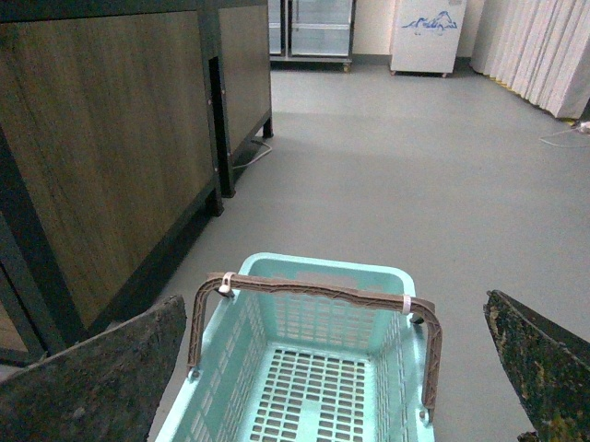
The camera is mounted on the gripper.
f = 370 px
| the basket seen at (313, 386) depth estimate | 64.1 cm |
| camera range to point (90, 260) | 58.7 cm |
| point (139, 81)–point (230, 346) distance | 51.2 cm |
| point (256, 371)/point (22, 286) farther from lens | point (256, 371) |
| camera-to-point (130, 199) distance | 68.5 cm |
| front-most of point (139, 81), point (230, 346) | point (230, 346) |
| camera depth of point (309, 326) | 68.0 cm |
